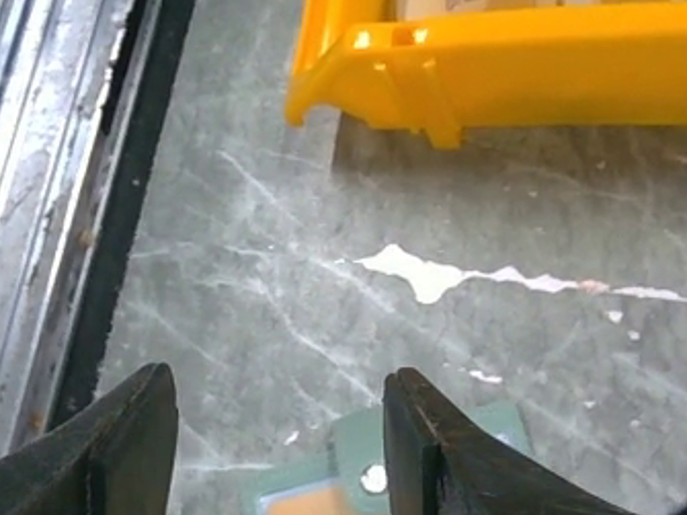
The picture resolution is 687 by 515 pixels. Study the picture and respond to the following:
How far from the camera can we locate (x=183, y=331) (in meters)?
0.322

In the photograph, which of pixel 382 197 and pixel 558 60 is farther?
pixel 382 197

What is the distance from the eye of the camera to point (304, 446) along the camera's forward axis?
29.3cm

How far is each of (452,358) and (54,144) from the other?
0.690ft

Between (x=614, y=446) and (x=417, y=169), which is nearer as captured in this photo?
(x=614, y=446)

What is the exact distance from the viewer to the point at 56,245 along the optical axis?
354 millimetres

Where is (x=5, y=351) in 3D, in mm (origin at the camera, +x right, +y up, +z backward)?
(-148, -41, -345)

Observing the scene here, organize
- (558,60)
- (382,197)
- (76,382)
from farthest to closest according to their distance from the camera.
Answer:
(76,382) > (382,197) > (558,60)

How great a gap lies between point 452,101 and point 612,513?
207 millimetres

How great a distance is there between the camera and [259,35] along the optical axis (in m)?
0.350

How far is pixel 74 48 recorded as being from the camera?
0.381m

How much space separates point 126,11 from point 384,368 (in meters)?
0.212

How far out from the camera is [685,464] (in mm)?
254

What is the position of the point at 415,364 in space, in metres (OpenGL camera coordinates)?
(0.025, -0.038, -0.290)

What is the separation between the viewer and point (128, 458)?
106 millimetres

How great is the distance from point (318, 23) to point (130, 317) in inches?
5.52

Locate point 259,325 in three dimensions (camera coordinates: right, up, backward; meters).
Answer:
(-0.033, -0.026, -0.312)

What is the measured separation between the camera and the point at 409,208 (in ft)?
1.005

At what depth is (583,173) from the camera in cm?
29.0

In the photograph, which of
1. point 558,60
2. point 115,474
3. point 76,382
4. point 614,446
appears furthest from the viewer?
point 76,382

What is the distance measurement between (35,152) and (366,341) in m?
0.186

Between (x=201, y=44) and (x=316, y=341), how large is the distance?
0.485 feet

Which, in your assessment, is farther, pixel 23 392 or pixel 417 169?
pixel 23 392
